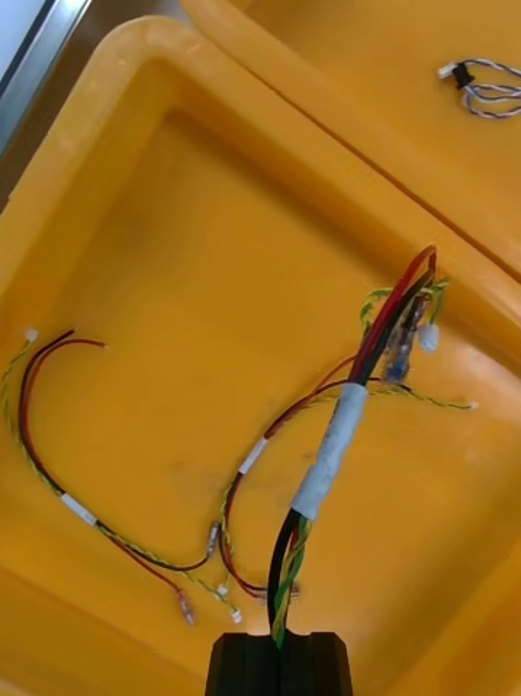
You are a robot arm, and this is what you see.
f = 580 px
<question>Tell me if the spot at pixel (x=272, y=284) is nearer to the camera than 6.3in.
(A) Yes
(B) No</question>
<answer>(B)</answer>
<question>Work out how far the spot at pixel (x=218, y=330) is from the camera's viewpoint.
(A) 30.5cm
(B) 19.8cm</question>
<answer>(A)</answer>
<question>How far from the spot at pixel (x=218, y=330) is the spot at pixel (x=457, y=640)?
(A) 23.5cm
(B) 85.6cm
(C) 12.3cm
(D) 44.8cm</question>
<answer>(A)</answer>
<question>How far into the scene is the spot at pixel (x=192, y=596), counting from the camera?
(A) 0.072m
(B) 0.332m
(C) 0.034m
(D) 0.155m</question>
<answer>(B)</answer>
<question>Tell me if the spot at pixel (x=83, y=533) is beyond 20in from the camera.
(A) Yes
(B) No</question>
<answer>(B)</answer>
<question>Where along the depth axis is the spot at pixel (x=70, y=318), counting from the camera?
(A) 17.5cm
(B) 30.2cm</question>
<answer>(B)</answer>
